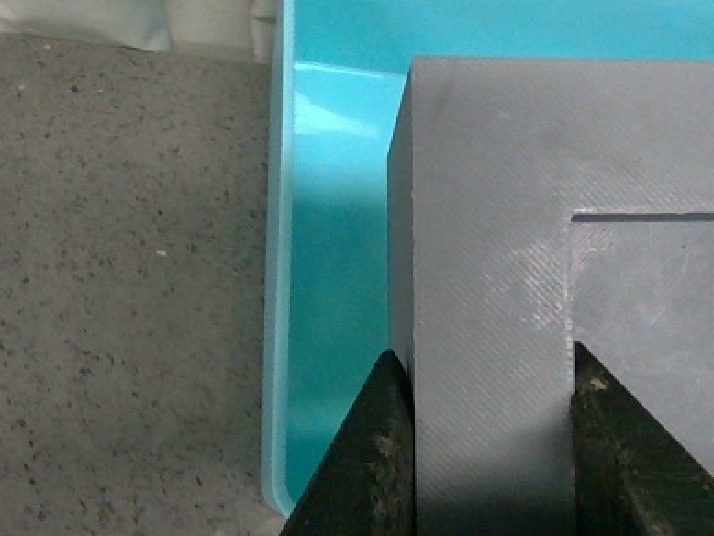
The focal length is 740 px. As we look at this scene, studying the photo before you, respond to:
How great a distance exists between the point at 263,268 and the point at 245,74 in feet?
0.350

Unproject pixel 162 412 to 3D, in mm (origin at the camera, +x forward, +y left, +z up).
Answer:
(304, 78, -58)

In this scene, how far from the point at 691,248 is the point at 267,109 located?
0.970 feet

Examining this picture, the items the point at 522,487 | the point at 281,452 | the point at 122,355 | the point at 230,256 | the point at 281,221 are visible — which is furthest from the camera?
the point at 230,256

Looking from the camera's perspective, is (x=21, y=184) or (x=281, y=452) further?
(x=21, y=184)

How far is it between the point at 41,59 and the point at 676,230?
0.329 metres

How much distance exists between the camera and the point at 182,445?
30.1cm

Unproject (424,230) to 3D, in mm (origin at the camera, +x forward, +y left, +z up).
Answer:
(86, -8, 4)

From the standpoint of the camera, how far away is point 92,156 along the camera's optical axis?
33.8cm

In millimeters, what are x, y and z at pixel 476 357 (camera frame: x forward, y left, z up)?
(85, -14, -10)

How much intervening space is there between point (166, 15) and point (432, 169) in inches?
12.11

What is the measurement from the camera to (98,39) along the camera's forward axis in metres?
0.352

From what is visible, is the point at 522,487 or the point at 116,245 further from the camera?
the point at 116,245

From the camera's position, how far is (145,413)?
0.992ft

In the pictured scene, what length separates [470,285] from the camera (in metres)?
0.086

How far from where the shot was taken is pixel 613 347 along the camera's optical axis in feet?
0.322

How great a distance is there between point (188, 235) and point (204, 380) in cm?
6.7

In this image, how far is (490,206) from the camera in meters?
0.087

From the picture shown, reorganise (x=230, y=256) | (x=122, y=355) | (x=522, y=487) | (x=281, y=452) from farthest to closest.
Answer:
(x=230, y=256) → (x=122, y=355) → (x=281, y=452) → (x=522, y=487)

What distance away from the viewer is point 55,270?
31.5cm

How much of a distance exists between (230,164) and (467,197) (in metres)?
0.280

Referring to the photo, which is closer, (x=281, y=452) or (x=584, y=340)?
(x=584, y=340)

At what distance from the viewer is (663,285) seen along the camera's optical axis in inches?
3.91
